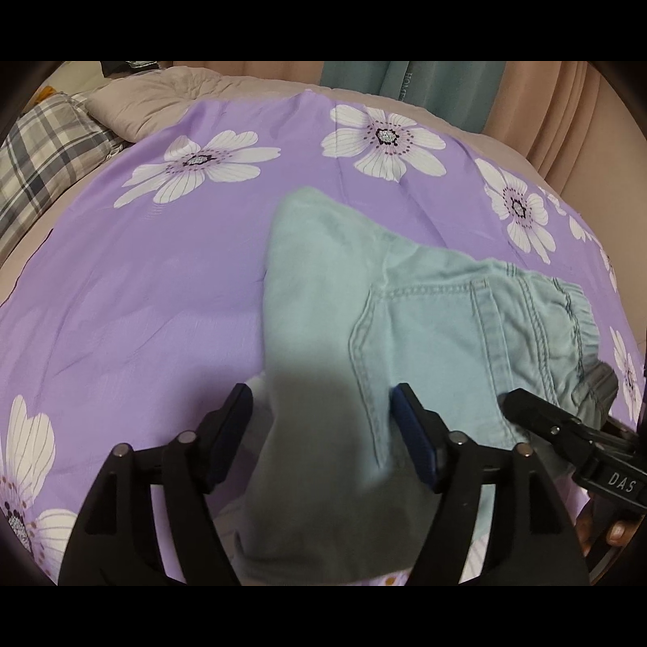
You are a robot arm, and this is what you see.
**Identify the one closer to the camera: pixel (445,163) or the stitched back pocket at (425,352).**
Should be the stitched back pocket at (425,352).

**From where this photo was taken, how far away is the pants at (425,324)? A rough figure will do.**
It's roughly 13 cm from the lens.

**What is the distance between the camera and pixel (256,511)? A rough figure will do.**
About 8 cm from the camera.

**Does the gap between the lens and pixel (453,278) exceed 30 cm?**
no

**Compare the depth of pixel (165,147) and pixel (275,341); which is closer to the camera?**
Pixel (275,341) is closest.

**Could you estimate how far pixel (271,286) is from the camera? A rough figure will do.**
I'd estimate 12 cm.

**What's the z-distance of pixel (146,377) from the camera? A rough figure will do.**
That's 11 cm.

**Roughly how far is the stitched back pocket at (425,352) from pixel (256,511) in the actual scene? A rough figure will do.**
11 cm or so.

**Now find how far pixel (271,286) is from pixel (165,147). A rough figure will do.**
Estimated: 40 cm.

